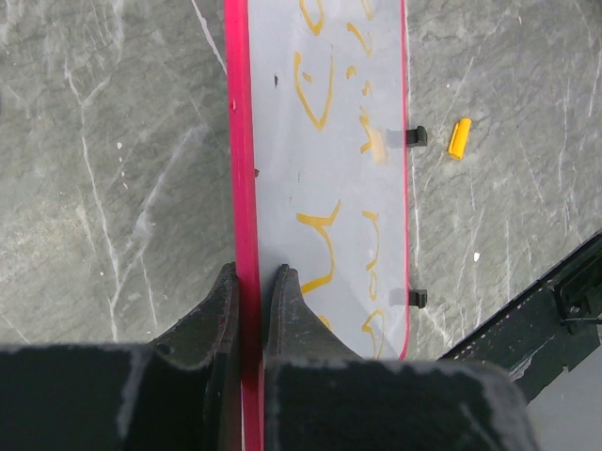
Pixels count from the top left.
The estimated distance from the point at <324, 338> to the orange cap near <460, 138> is 0.385 m.
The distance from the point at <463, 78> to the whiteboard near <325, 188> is 0.321 m.
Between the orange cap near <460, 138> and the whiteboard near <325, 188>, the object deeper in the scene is the orange cap.
